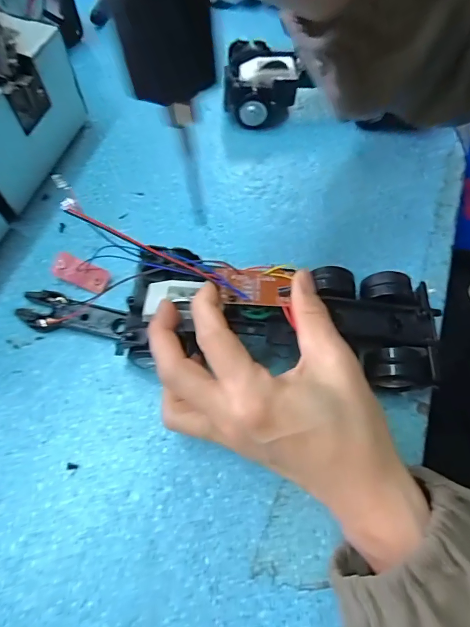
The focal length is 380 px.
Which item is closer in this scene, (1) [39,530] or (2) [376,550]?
(2) [376,550]

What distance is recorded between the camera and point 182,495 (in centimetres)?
21.5

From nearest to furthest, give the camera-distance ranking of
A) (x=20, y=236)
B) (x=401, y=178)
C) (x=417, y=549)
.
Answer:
(x=417, y=549) → (x=20, y=236) → (x=401, y=178)

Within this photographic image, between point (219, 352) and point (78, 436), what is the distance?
11.1 centimetres

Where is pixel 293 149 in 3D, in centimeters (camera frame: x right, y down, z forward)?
(5.2, -14.5, 33.7)

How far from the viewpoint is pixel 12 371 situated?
0.800ft

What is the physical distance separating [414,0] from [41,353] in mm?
278

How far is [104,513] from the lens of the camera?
0.688ft

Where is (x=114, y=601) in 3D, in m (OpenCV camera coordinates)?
(-0.061, 0.145, 0.191)

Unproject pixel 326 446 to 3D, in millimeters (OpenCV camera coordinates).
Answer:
(41, 59, 168)

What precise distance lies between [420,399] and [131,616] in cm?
20.1

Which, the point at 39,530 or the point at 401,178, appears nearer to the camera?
the point at 39,530

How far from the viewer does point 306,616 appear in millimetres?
190

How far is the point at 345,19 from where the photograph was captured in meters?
0.176

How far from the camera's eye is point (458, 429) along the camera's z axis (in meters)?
0.305

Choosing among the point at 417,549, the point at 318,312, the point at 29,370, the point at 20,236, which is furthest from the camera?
the point at 20,236

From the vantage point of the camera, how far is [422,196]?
31.7 centimetres

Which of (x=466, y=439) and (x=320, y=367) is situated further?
(x=466, y=439)

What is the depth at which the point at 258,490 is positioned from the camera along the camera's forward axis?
0.711 feet

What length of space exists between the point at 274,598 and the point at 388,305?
0.174 meters

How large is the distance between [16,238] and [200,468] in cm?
21.9

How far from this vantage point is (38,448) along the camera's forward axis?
0.223 m

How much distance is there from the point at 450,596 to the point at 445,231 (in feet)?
0.799
